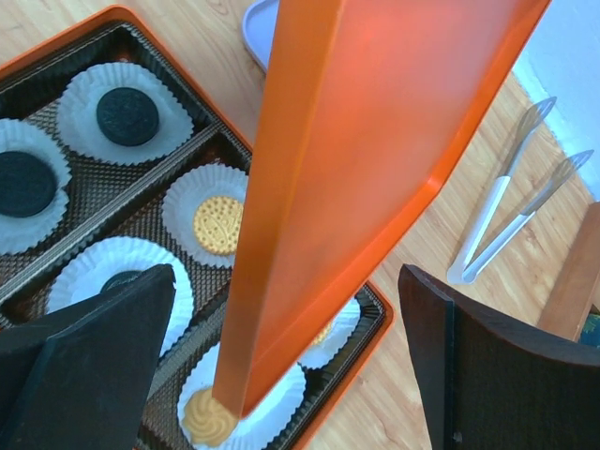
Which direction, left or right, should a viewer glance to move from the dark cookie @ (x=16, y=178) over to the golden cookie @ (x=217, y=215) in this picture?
right

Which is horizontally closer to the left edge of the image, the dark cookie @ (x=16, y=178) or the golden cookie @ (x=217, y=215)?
the dark cookie

